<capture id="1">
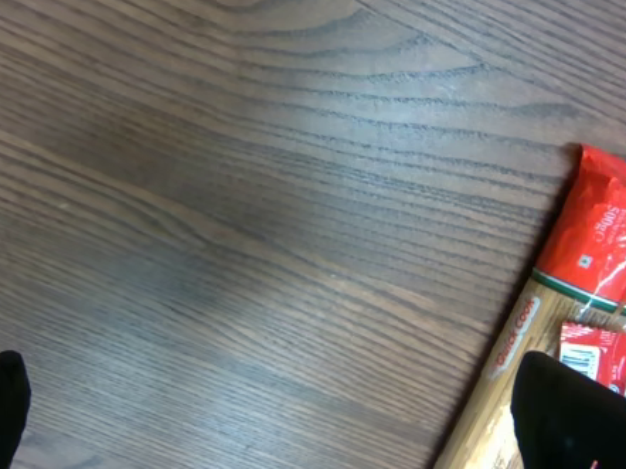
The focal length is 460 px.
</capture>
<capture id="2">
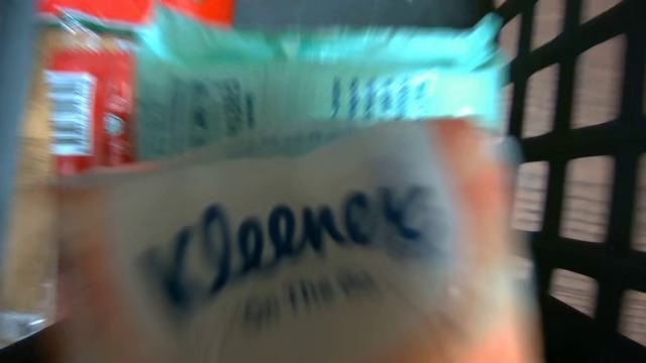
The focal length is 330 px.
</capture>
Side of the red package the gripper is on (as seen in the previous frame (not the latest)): left
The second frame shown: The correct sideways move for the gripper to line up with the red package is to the left.
